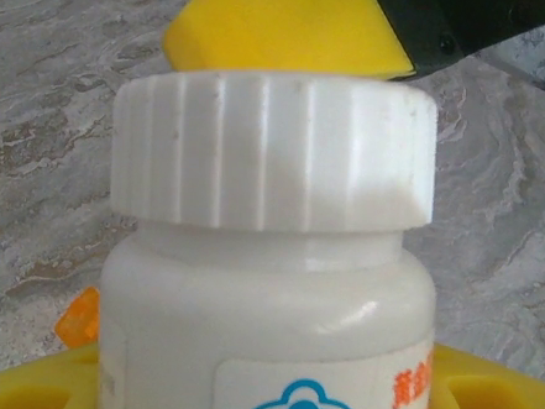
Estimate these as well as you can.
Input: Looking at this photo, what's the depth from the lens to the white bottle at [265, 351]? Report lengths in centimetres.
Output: 5.3 cm
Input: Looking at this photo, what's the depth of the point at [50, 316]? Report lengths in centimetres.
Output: 27.9 cm
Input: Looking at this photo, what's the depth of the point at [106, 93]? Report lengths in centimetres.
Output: 38.9 cm
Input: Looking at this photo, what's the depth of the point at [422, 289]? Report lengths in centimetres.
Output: 6.5 cm
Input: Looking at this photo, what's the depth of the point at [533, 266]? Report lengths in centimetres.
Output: 41.2 cm
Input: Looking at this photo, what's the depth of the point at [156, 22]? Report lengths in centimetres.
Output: 46.0 cm
